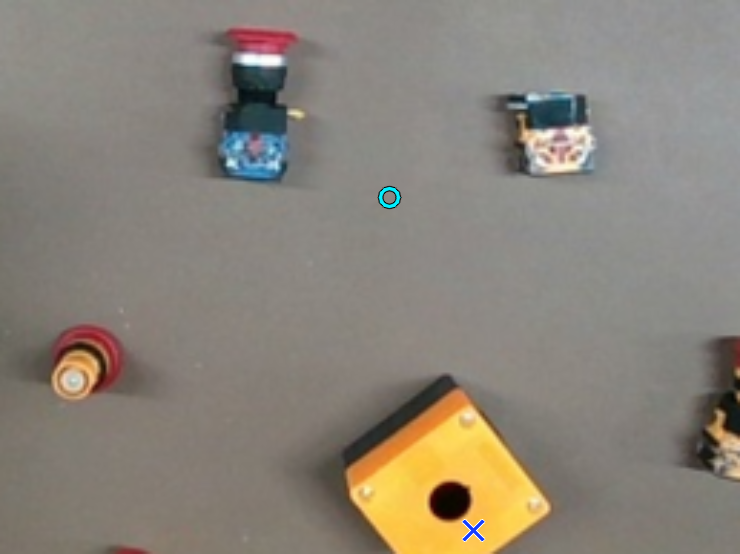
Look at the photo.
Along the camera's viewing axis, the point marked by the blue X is 56 centimeters out.
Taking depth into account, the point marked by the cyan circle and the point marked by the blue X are 18 centimeters apart.
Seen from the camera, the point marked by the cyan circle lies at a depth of 58 centimeters.
